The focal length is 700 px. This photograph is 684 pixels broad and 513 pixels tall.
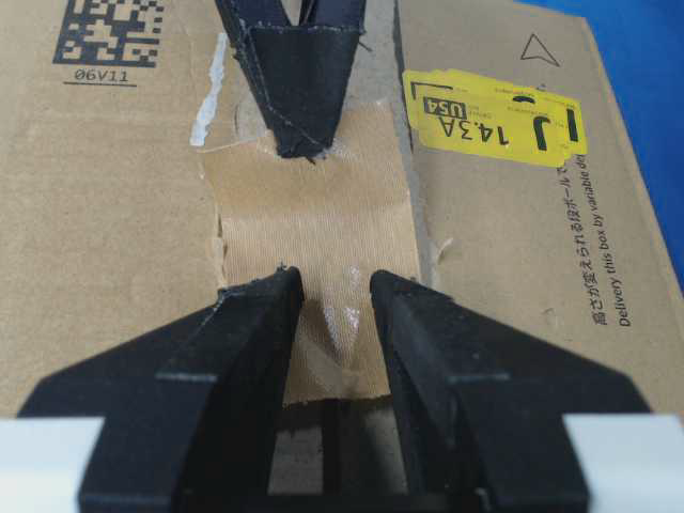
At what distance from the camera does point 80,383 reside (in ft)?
0.31

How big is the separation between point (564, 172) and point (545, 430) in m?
0.15

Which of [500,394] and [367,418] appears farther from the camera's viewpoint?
[367,418]

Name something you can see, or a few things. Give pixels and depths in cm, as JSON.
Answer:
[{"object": "yellow sticker", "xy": [494, 119], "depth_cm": 21.8}, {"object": "seams", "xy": [398, 59], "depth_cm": 22.1}, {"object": "tape", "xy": [311, 229], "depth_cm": 18.1}]

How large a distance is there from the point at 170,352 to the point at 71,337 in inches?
2.73

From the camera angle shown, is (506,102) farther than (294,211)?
Yes

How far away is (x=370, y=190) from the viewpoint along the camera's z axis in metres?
0.18

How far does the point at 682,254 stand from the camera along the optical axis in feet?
1.15

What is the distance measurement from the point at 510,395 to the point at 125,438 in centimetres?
4.9

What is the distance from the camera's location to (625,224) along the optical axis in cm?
20.6

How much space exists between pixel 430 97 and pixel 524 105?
0.03m

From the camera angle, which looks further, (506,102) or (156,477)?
(506,102)

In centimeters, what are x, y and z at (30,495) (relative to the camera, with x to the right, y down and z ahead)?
(-3.5, 2.6, 7.8)

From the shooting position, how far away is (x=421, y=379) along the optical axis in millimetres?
112

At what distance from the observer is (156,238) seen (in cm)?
17.9

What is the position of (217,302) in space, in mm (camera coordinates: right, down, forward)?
(-23, 7, 133)

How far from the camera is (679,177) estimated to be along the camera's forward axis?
1.237 ft

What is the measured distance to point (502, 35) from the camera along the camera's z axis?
23.9 centimetres
